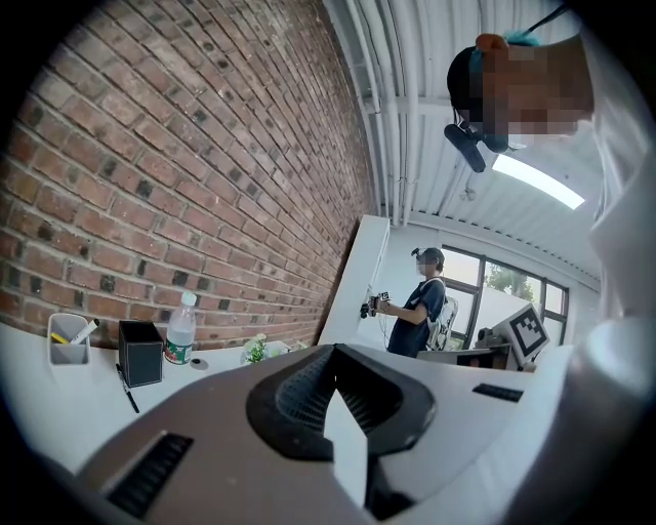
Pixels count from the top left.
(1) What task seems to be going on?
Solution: People appear to be handling or testing gripper devices around a desk.
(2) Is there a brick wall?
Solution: Yes, on the left.
(3) Now find how far the flowers seen at <255, 349> is from the spot at pixel <361, 240>. (in centimetres) A rough figure will do.
Solution: Around 122 centimetres, point to point.
(4) the depth at the flowers seen at <255, 349>? (in centimetres) A rough figure will do.
Solution: The flowers seen at <255, 349> sit about 34 centimetres away.
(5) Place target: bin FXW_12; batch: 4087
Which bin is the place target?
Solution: The place target is bin FXW_12.
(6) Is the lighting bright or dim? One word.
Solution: Bright
